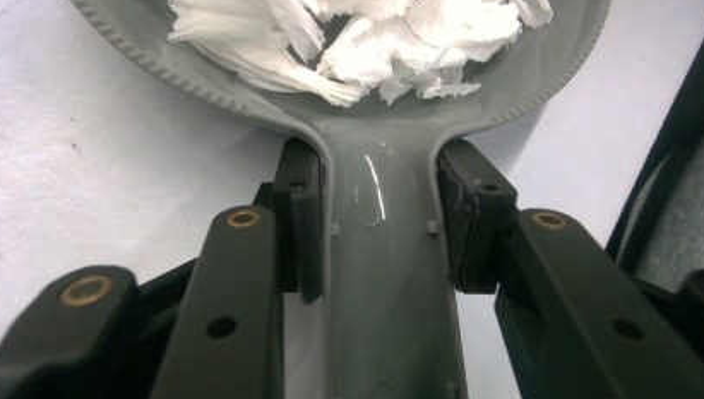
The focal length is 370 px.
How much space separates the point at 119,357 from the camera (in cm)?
5.1

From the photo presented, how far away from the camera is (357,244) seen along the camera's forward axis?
8.6 centimetres

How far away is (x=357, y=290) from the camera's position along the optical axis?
0.270 feet

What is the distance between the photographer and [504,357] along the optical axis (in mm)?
116

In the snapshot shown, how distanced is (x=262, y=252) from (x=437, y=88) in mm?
72

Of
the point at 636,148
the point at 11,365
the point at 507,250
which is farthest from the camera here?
the point at 636,148

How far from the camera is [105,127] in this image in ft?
0.352

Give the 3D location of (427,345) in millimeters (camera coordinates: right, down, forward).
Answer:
(16, 30, 77)

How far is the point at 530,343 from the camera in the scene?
2.59 inches

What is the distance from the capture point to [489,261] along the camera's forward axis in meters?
0.078

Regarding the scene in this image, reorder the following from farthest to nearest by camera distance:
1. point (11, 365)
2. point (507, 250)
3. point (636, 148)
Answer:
point (636, 148) → point (507, 250) → point (11, 365)

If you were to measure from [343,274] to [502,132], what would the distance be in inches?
3.35

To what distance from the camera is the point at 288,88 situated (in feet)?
0.332

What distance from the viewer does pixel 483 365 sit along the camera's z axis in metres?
0.114

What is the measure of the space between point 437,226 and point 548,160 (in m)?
0.073

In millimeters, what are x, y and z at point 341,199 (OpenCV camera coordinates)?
(-3, 0, 91)

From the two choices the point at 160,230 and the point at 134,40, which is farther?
the point at 160,230

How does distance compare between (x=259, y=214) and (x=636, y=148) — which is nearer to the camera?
(x=259, y=214)

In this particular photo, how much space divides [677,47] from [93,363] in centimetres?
22.3

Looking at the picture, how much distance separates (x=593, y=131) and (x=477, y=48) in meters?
0.069

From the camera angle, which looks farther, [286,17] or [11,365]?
[286,17]

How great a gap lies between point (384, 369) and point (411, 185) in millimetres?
42

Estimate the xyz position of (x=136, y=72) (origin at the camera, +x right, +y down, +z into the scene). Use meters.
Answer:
(-0.066, -0.039, 0.112)
